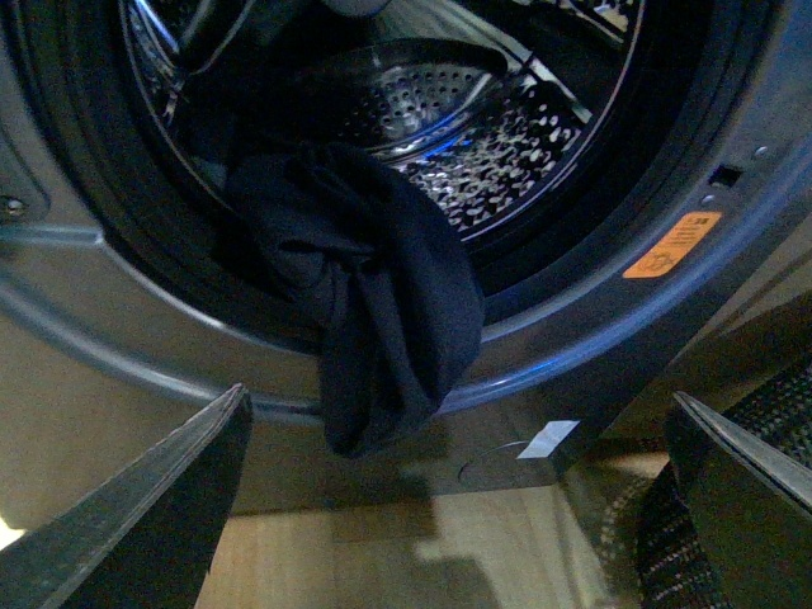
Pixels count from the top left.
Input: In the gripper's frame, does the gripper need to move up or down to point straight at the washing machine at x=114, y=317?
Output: down
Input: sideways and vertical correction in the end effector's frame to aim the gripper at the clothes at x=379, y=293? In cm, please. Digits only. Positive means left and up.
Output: [+2.6, -8.6]
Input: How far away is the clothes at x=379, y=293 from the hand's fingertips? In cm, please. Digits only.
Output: 22.8
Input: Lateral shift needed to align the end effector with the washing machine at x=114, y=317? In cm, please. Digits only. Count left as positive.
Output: +18.8
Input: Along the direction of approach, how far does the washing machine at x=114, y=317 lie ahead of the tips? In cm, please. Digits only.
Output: 18.6
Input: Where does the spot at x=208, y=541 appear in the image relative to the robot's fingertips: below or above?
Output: below
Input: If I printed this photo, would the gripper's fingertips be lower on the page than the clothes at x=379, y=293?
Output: yes
